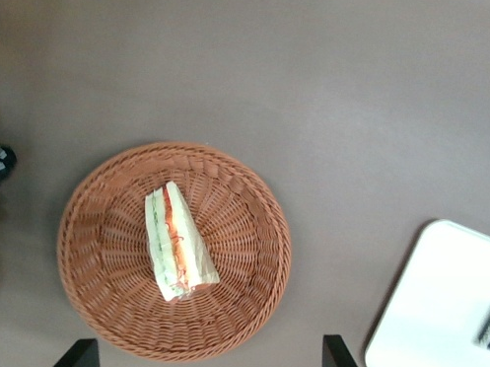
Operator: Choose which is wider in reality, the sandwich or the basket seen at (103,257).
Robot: The basket
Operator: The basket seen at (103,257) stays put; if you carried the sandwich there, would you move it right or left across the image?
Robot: Left
